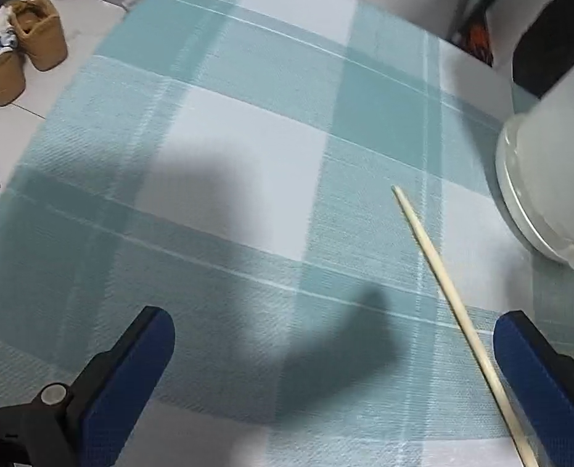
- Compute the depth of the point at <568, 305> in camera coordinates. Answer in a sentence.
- Its depth is about 19.8 centimetres.
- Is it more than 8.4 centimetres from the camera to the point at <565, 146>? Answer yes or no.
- yes
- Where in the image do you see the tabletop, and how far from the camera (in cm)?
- <240, 133>, 17.4 centimetres
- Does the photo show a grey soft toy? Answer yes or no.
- no
